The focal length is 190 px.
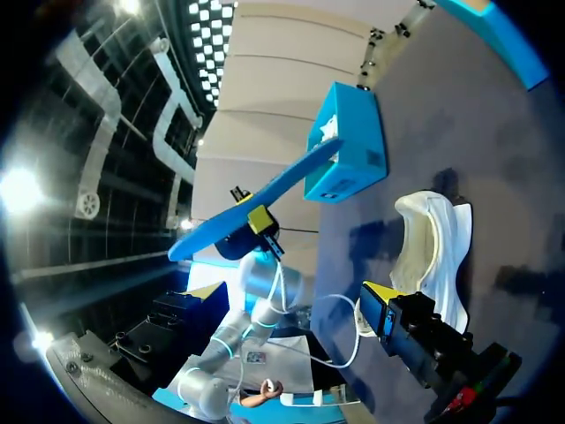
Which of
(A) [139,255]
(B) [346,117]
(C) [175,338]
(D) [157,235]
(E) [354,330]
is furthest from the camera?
(D) [157,235]

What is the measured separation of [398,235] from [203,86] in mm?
5913

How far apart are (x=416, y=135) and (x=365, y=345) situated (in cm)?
53.5

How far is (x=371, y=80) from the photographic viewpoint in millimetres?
1772

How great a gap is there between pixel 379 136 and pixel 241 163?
1.631 meters

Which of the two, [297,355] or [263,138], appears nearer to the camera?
[297,355]

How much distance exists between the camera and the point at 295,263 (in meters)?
2.059

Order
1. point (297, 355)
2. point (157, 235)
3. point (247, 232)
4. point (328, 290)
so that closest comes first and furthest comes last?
point (247, 232)
point (328, 290)
point (297, 355)
point (157, 235)

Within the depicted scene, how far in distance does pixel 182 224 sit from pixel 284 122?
509.8cm

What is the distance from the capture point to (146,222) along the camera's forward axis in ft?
13.090

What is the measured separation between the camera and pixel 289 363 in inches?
29.70

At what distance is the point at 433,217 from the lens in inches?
7.28

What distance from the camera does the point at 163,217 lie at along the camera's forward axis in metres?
4.713

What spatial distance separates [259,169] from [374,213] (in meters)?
1.580

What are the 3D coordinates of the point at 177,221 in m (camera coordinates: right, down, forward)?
(-3.910, 0.135, 5.323)

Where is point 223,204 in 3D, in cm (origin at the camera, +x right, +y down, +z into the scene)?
(-75.7, -13.5, 186.9)

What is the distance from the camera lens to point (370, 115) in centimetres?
44.6

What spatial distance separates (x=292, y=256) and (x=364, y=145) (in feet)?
5.740

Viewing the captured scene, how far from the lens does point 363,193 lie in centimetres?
54.7

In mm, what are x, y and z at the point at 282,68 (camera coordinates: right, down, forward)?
(-165, -1855, 1774)

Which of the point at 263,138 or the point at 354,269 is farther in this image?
the point at 263,138

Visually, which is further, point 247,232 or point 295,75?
point 295,75

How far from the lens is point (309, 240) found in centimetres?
204.6
